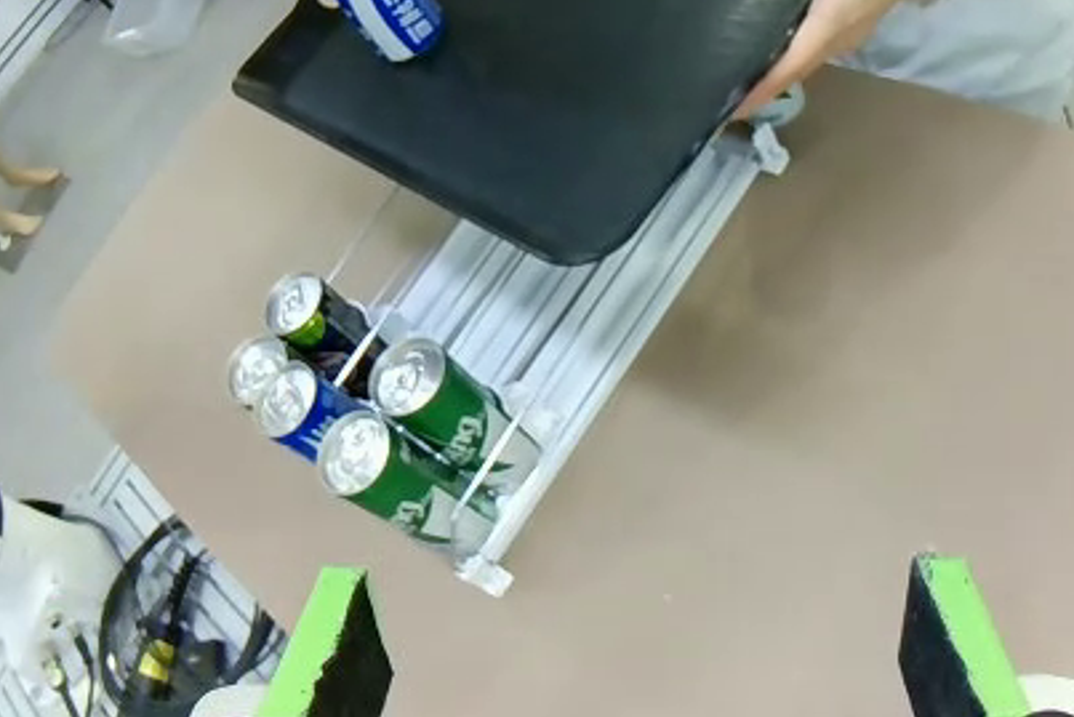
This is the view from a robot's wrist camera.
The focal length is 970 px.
Prompt: Looking at the picture, what's the actual width of the green can at (417,385)? Report lengths in cm. Roughly is fine.
Response: 5cm

Prompt: Using depth, how far is the tray at (614,19) from the green can at (417,385)?
A. 10cm
B. 25cm
C. 15cm
Response: B

